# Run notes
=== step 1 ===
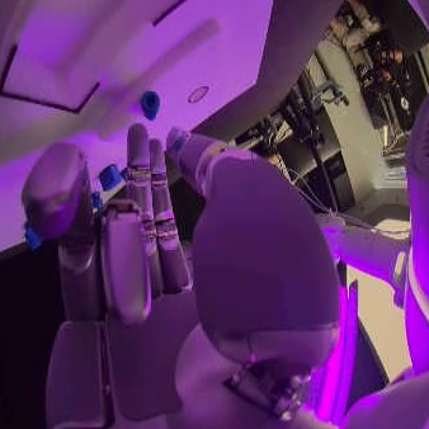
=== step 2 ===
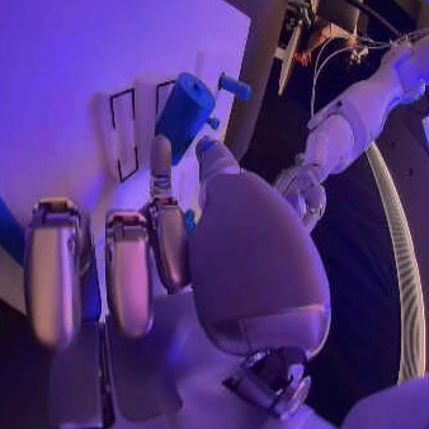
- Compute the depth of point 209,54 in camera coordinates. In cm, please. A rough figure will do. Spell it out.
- Sixteen centimetres
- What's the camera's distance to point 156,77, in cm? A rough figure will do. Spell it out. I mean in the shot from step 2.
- Eleven centimetres
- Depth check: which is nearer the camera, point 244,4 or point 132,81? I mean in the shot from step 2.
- Point 132,81
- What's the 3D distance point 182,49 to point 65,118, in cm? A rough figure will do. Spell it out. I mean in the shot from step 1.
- Eight centimetres
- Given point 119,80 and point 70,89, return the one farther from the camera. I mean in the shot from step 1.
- Point 119,80
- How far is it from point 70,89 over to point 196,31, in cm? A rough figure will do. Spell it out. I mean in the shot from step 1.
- Eight centimetres
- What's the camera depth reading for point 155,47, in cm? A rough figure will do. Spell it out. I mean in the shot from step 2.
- Ten centimetres
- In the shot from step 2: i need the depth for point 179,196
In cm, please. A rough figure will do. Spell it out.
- Twenty-six centimetres
